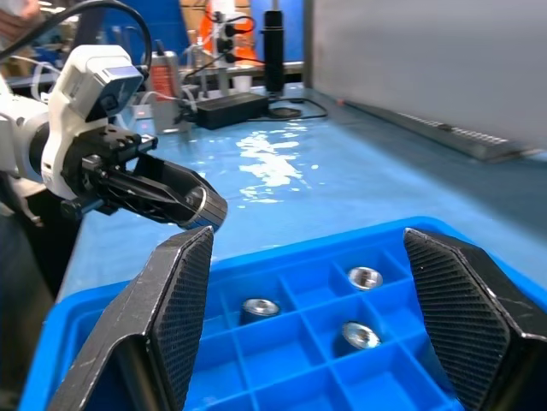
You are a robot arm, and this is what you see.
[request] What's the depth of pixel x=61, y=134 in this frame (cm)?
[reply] roughly 22.8 cm
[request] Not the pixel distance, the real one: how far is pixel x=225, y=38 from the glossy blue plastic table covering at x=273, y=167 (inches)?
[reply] roughly 21.5 in
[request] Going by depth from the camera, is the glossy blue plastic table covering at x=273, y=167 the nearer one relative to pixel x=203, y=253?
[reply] no
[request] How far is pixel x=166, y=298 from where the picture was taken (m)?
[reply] roughly 0.067 m
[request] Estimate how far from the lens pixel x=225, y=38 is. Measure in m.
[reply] roughly 0.937 m
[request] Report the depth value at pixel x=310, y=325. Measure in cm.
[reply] roughly 25.6 cm
